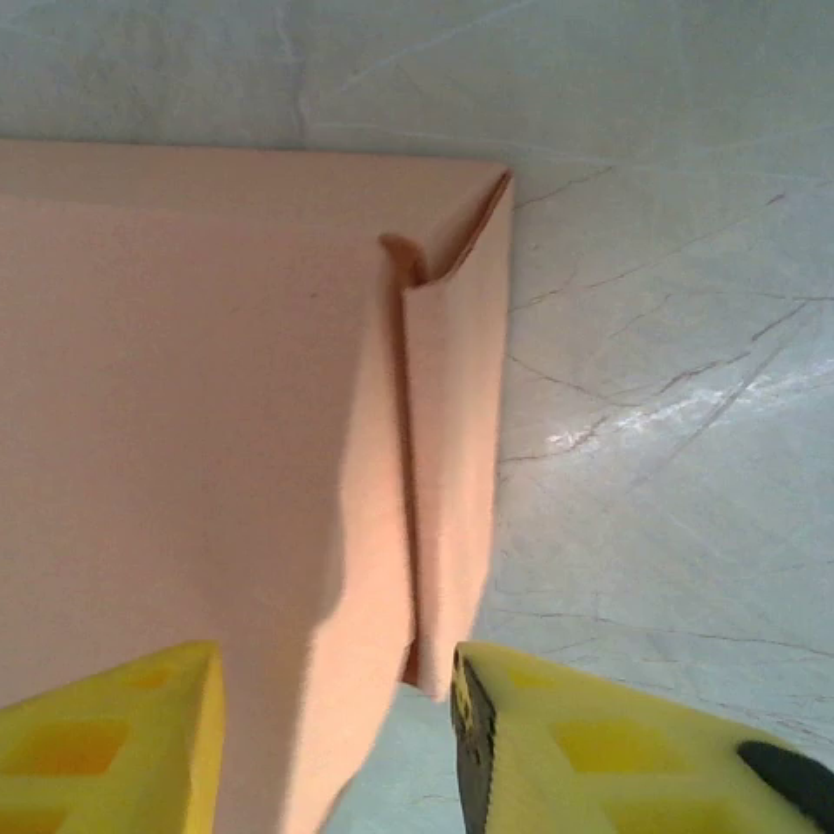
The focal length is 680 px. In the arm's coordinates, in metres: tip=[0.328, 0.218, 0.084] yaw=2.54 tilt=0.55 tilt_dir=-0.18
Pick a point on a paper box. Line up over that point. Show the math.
Paper box: pixel (131, 400)
Going straight down, the gripper lands at: (485, 423)
Error right in the image ≈ -0.047 m
Error up in the image ≈ 0.020 m
Image right, in the arm's axes = (cos(yaw), sin(yaw)) = (cos(2.54), sin(2.54)) = (-0.824, 0.566)
Image up, in the arm's axes = (-sin(yaw), cos(yaw)) = (-0.566, -0.824)
Move = error right · image right + error up · image up = -0.047 · (-0.824, 0.566) + 0.020 · (-0.566, -0.824) = (0.027, -0.043) m
New position = tip + move = (0.328, 0.218) + (0.027, -0.043) = (0.355, 0.175) m
Length of the move = √(0.027² + (-0.043)²) = 0.051 m
Lined up before moving (within 0.02 m)? 0.051 ≥ 0.02, so no
